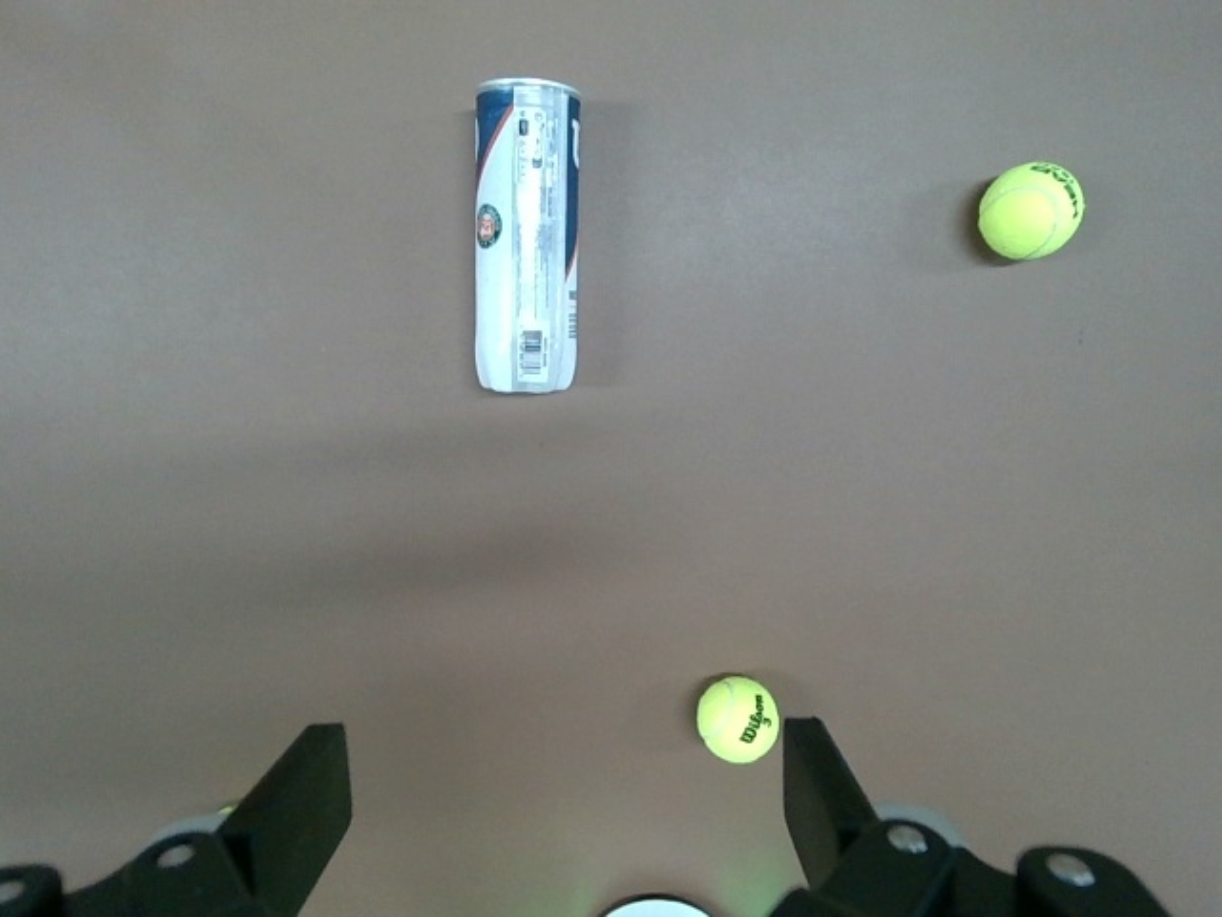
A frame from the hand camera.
> For the can, is its width over 100 millimetres? Format: JSON
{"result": false}
> Length of the can, in millimeters? Format: JSON
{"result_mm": 208}
> distance camera the ball at pixel column 1033, row 209
[millimeters] Format: JSON
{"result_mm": 510}
